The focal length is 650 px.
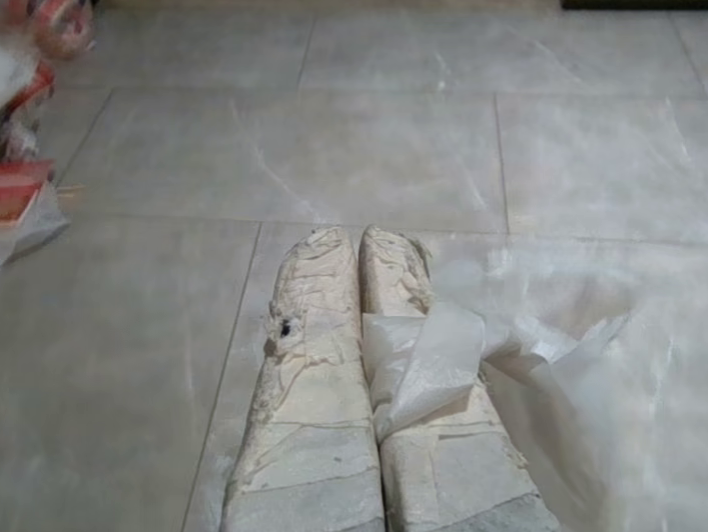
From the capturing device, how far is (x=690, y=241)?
1.069 m

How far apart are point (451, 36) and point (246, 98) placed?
51.0 cm

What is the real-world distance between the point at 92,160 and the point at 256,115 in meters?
0.337

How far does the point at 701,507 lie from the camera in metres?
0.770

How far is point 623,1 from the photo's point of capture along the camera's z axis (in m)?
1.581

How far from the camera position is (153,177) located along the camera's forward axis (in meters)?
1.188

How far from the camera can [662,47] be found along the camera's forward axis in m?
1.472

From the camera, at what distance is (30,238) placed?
41.04 inches

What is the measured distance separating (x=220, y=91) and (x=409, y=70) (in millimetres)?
412

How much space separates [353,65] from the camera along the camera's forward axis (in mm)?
1445

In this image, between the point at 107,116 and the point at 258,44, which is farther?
the point at 258,44

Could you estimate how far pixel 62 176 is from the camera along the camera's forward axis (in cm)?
119.1

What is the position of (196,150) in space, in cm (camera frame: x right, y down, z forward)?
(-30.9, -22.3, 124.1)

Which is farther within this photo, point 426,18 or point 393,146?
point 426,18

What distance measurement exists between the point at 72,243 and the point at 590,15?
1.272 meters

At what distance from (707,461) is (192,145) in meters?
0.985

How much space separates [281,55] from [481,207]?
2.117ft

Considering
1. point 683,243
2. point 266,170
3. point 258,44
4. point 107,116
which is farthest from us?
point 258,44

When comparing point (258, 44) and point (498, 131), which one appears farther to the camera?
point (258, 44)

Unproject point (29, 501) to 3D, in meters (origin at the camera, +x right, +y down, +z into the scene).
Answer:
(-0.404, 0.292, 0.760)

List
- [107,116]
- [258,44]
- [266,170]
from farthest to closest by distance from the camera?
[258,44] → [107,116] → [266,170]

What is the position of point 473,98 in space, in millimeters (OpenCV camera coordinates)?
(238, -339, 1350)

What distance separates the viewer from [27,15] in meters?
1.391
